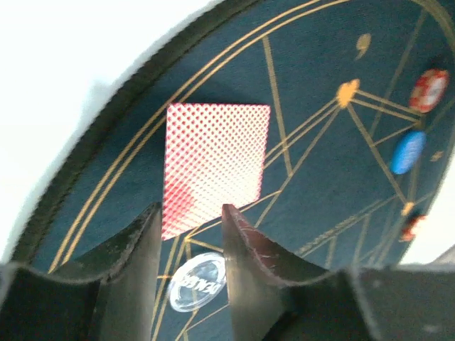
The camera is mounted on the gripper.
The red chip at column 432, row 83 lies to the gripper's right.
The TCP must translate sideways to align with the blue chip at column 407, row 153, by 23 cm to the right.
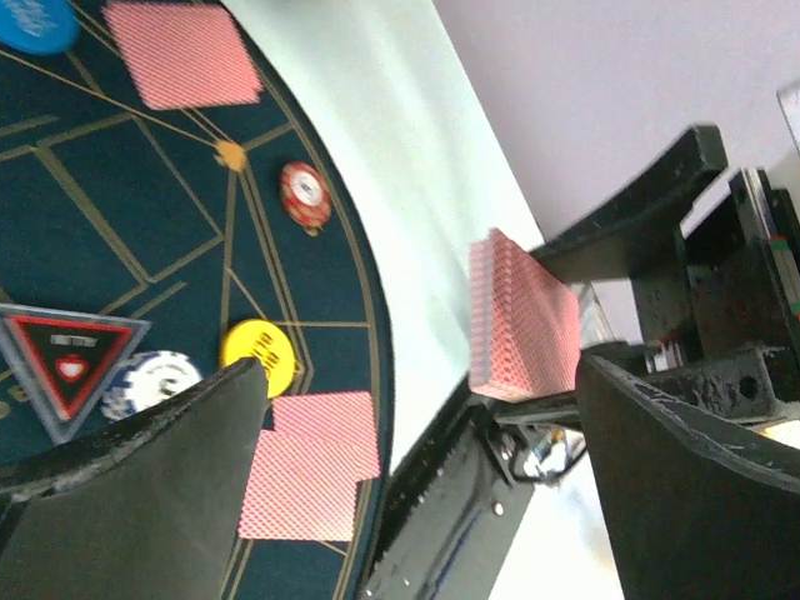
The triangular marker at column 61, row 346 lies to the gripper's left.
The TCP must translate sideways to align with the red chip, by 9 cm to the left.
